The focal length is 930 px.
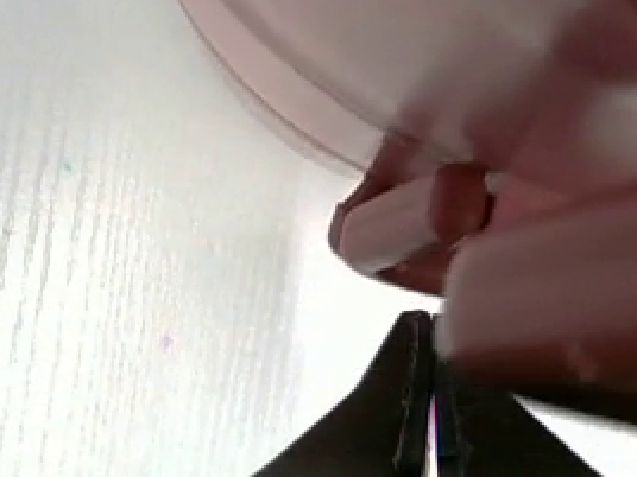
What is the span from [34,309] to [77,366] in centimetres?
1.9

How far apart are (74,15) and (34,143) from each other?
3.5 centimetres

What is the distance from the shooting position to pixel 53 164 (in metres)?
0.255

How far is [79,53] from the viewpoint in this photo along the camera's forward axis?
0.254m

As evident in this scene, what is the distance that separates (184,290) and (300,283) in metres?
0.031

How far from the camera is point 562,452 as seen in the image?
0.294ft

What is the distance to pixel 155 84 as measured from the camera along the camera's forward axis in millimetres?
256

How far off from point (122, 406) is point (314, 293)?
60mm

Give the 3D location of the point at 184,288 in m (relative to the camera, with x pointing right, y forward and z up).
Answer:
(-0.035, 0.259, -0.013)

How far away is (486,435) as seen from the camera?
0.309 feet

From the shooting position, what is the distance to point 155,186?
25.7 cm

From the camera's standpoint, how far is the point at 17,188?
0.255 m

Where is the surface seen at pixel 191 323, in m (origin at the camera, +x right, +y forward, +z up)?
(-0.034, 0.260, -0.023)

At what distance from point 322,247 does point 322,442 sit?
0.548 feet

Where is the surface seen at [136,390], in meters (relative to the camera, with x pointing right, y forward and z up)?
(-0.048, 0.259, -0.041)

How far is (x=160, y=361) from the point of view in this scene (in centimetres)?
25.9

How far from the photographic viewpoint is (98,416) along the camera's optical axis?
259mm
